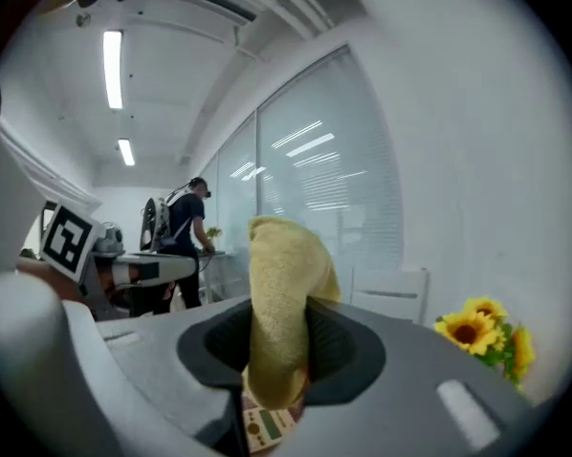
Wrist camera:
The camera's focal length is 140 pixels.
> If I drew a straight line from pixel (405, 192) to the cloth near (279, 305), how long would it be in inches?
about 28.4 inches
> How far is the cloth near (279, 305) from me, looking through this camera in inches?
about 3.1 inches
> What depth does the camera see pixel (327, 200) at in inches?
about 32.6 inches
> How far from the camera would you say pixel (246, 149) is in inches?
about 58.3 inches
> What is the depth value of pixel (385, 309) in inches?
about 21.1 inches
> State how much farther from the camera pixel (234, 224) is than pixel (328, 218). Use inches.
about 33.6 inches
> Straight-line distance, pixel (385, 309) to pixel (327, 200) in inches?
about 25.3 inches
